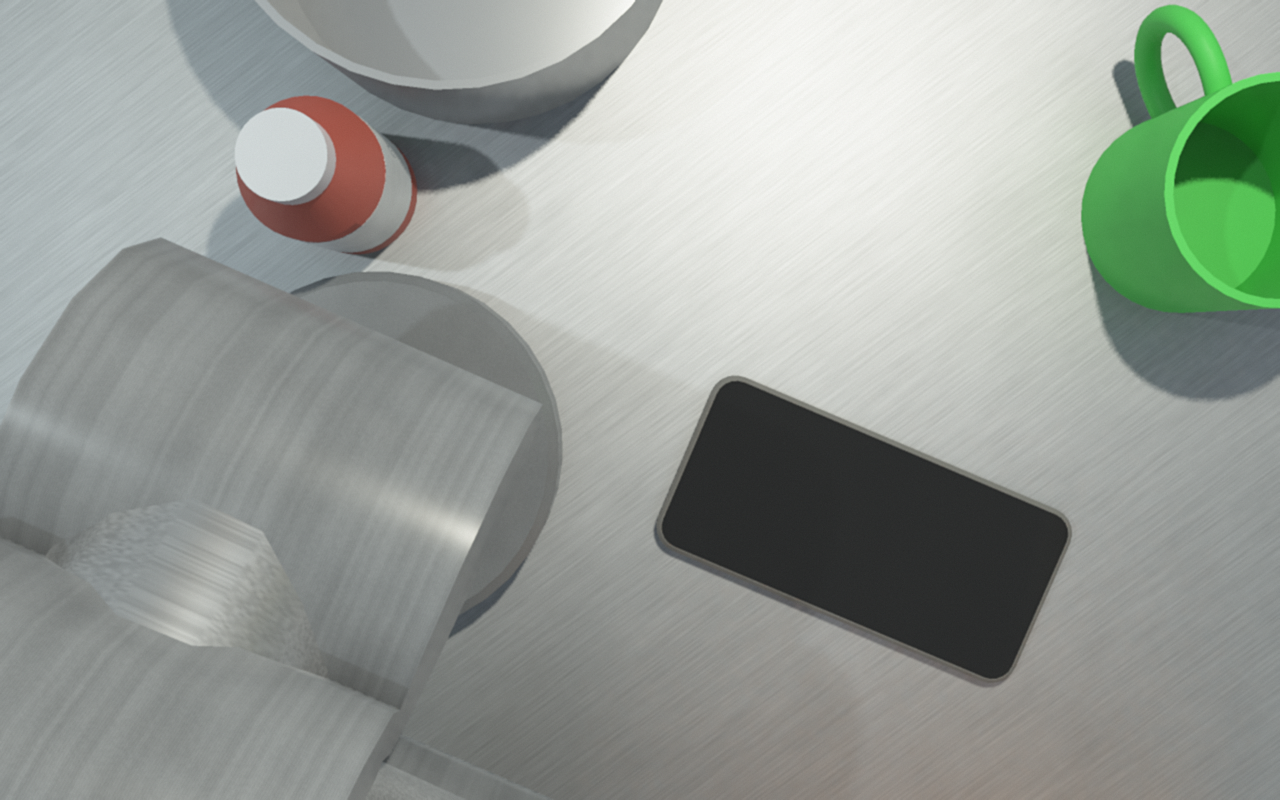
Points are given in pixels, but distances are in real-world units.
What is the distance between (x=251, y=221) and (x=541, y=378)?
0.459 ft

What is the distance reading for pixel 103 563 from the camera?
0.336m

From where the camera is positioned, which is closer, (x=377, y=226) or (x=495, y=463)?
(x=495, y=463)

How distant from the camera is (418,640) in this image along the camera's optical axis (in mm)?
348

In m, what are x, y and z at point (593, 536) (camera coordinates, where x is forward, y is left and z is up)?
(0.584, 0.019, -0.056)

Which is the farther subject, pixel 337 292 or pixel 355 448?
pixel 337 292

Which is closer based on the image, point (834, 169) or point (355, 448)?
point (355, 448)

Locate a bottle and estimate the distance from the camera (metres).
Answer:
(324, 176), 0.462 metres

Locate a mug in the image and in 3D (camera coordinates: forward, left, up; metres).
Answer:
(1206,184), at (0.574, -0.229, 0.087)

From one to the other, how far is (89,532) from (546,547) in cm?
25.9

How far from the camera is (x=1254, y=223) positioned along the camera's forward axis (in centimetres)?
57.4

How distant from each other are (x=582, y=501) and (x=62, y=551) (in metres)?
0.265

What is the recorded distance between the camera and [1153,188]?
1.629 ft

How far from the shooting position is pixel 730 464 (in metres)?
0.575

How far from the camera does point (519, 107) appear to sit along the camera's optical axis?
1.792 ft

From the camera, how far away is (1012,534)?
576mm

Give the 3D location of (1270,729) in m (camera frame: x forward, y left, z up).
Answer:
(0.587, -0.262, -0.137)

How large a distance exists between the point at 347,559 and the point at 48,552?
0.075 meters

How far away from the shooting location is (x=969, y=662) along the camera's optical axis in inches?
22.76
